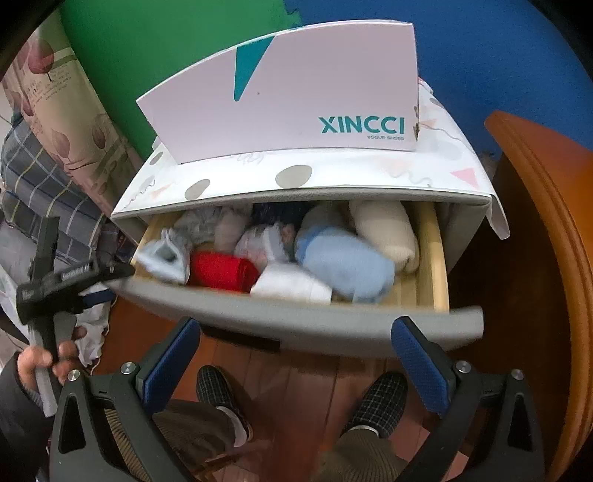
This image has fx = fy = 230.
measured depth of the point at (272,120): 18 centimeters
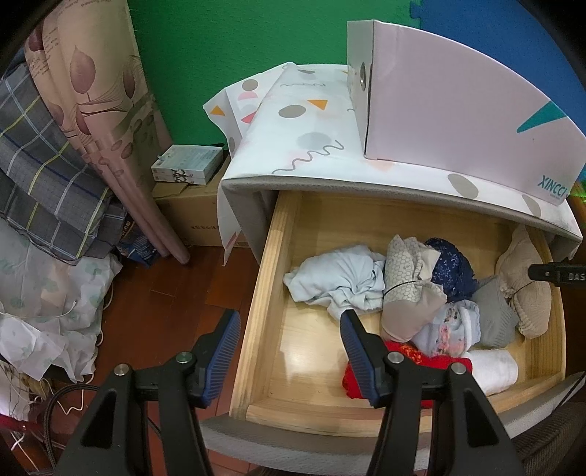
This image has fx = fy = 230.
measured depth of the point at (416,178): 15 centimeters
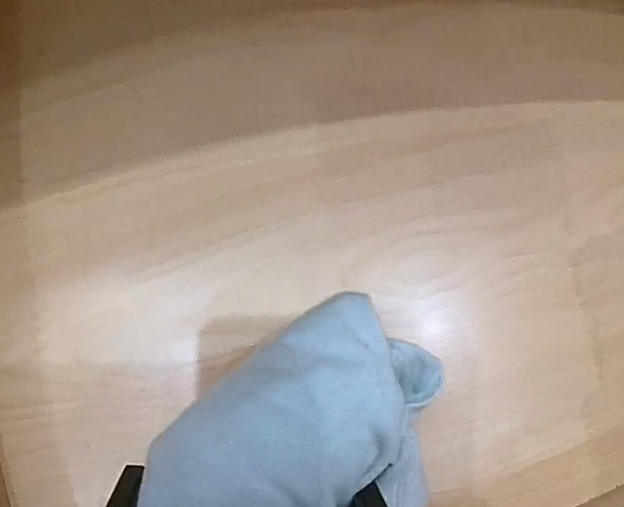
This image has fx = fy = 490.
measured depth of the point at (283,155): 16 centimeters
